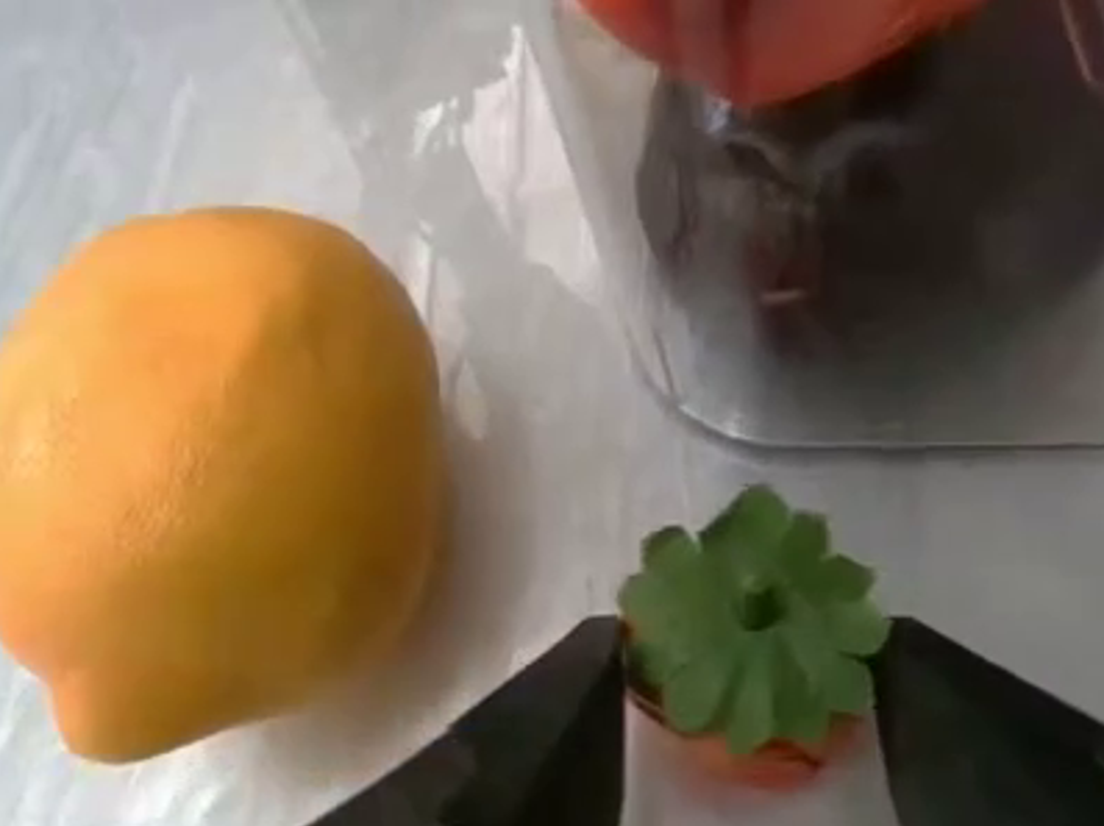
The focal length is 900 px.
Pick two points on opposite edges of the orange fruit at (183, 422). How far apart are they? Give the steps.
Physical span ≈ 6.0 cm
Opposite edges: (116, 230), (283, 708)
Span in pixels = √((283 - 116)² + (708 - 230)²) = 506 px
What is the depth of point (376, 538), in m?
0.099
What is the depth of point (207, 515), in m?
0.087
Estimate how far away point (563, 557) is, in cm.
13.2
